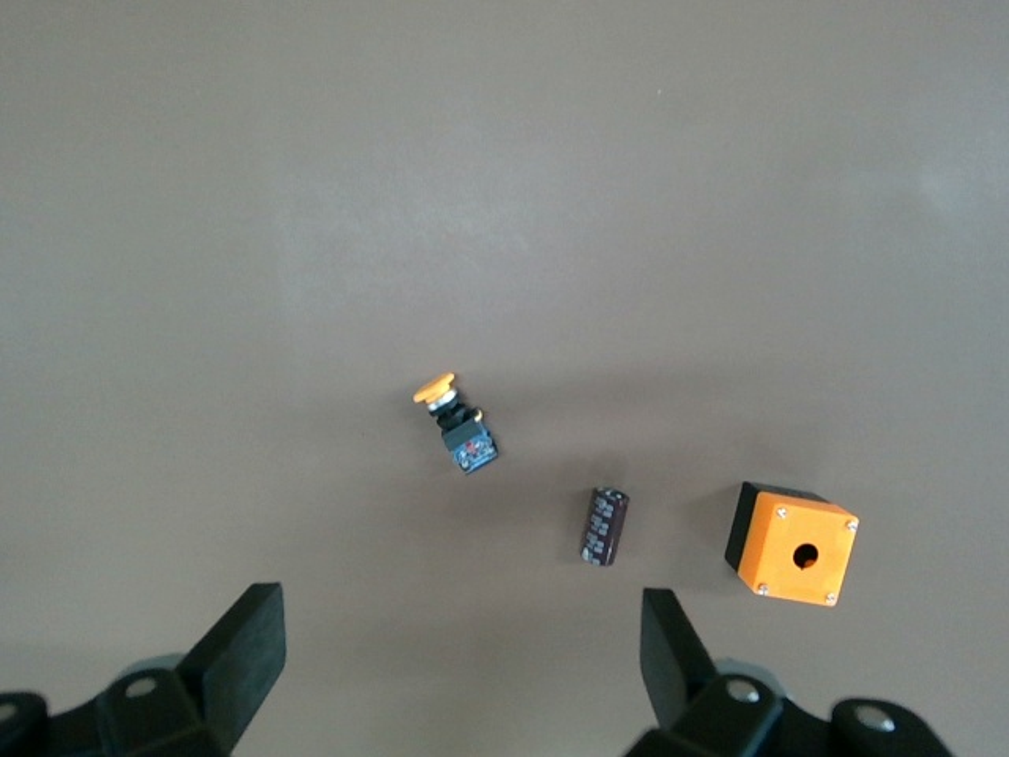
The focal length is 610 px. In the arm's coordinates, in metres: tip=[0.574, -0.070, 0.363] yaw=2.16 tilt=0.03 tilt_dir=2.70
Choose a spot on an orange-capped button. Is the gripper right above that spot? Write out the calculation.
Orange-capped button: pixel (456, 423)
Spot straight below the gripper: (481, 410)
Gap right in the image ≈ -0.021 m
Gap up in the image ≈ -0.010 m
Image right, in the arm's axes = (cos(yaw), sin(yaw)) = (cos(2.16), sin(2.16)) = (-0.556, 0.831)
Image up, in the arm's axes = (-sin(yaw), cos(yaw)) = (-0.831, -0.556)
Move = gap right · image right + gap up · image up = -0.021 · (-0.556, 0.831) + (-0.010) · (-0.831, -0.556) = (0.020, -0.012) m
New position = tip + move = (0.574, -0.070) + (0.020, -0.012) = (0.594, -0.082) m
Length of the move = √(0.020² + (-0.012)²) = 0.023 m
Lined up (within 0.02 m)? 0.023 ≥ 0.02, so no
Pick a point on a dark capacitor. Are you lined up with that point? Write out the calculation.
Dark capacitor: pixel (606, 522)
Spot straight below the gripper: (481, 410)
Gap right in the image ≈ 0.103 m
Gap up in the image ≈ -0.098 m
Image right, in the arm's axes = (cos(yaw), sin(yaw)) = (cos(2.16), sin(2.16)) = (-0.556, 0.831)
Image up, in the arm's axes = (-sin(yaw), cos(yaw)) = (-0.831, -0.556)
Move = gap right · image right + gap up · image up = 0.103 · (-0.556, 0.831) + (-0.098) · (-0.831, -0.556) = (0.024, 0.140) m
New position = tip + move = (0.574, -0.070) + (0.024, 0.140) = (0.598, 0.070) m
Length of the move = √(0.024² + 0.140²) = 0.142 m
Lined up (within 0.02 m)? 0.142 ≥ 0.02, so no
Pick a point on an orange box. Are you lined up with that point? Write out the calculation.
Orange box: pixel (792, 546)
Spot straight below the gripper: (481, 410)
Gap right in the image ≈ 0.247 m
Gap up in the image ≈ -0.110 m
Image right, in the arm's axes = (cos(yaw), sin(yaw)) = (cos(2.16), sin(2.16)) = (-0.556, 0.831)
Image up, in the arm's axes = (-sin(yaw), cos(yaw)) = (-0.831, -0.556)
Move = gap right · image right + gap up · image up = 0.247 · (-0.556, 0.831) + (-0.110) · (-0.831, -0.556) = (-0.046, 0.266) m
New position = tip + move = (0.574, -0.070) + (-0.046, 0.266) = (0.528, 0.196) m
Length of the move = √((-0.046)² + 0.266²) = 0.270 m
Lined up (within 0.02 m)? 0.270 ≥ 0.02, so no
